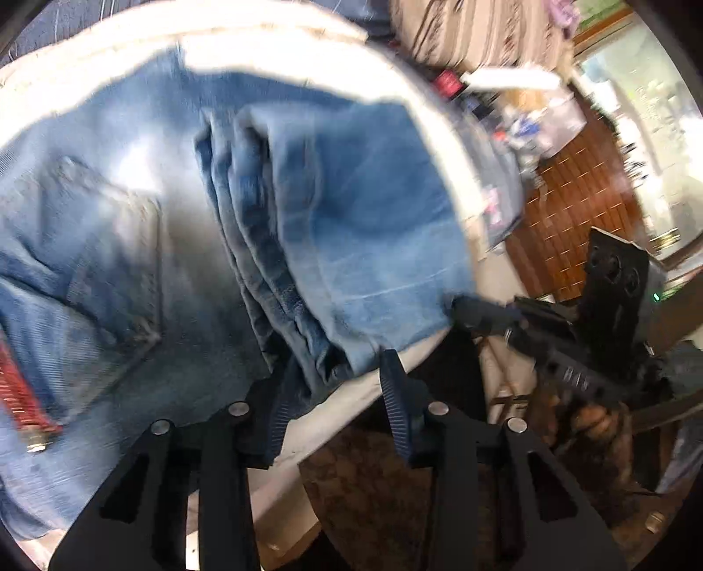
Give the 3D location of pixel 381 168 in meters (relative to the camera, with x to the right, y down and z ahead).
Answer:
(0.025, -0.075, 0.155)

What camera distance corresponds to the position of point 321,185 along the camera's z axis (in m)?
0.128

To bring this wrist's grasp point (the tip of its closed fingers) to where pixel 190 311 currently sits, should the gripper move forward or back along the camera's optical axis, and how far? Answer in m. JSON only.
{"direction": "back", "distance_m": 0.030}

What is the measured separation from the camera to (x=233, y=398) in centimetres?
10.4

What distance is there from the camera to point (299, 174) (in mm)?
116

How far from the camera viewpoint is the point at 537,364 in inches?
6.12

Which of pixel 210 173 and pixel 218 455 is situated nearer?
pixel 218 455

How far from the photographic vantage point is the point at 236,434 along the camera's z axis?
6.6 centimetres

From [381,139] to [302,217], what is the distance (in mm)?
87

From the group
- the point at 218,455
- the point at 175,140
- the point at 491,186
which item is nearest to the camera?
the point at 218,455

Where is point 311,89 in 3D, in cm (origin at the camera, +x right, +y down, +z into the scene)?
(-2.1, -14.3, 15.6)

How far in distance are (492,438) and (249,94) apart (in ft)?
0.670

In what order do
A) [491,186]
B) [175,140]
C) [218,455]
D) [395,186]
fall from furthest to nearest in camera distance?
[491,186], [395,186], [175,140], [218,455]

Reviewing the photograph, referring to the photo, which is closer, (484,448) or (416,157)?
(484,448)

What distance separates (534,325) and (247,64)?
0.298 meters

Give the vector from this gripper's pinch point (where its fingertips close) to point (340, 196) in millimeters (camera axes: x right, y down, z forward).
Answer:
(0, -84, 7)

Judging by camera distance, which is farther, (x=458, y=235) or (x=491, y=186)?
(x=491, y=186)

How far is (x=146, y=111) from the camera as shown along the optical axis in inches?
3.66

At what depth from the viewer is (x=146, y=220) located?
93 mm

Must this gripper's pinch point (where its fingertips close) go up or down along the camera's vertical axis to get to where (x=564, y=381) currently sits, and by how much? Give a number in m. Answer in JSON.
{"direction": "down", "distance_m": 0.033}

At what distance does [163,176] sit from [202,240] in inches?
1.55

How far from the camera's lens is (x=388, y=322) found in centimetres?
14.0

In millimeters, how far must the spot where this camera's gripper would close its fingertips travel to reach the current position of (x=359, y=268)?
47

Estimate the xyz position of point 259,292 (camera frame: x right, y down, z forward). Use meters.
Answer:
(-0.035, 0.002, 0.113)

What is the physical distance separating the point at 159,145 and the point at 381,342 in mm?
151

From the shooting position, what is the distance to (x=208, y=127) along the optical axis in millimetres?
111

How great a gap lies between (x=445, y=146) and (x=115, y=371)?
13.62 inches
